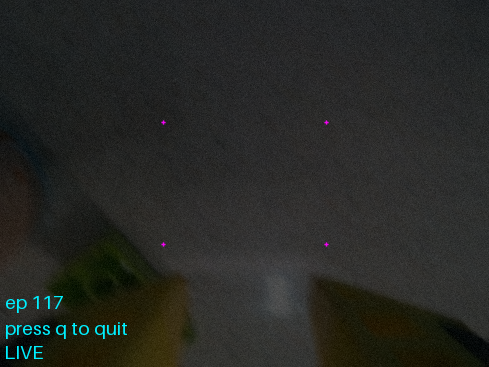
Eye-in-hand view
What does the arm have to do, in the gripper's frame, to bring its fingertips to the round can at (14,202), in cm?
8.3cm left; 1.9cm up; 2.1cm forward
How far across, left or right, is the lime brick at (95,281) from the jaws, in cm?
6.9cm left
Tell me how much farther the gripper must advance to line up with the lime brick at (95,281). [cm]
2.9cm
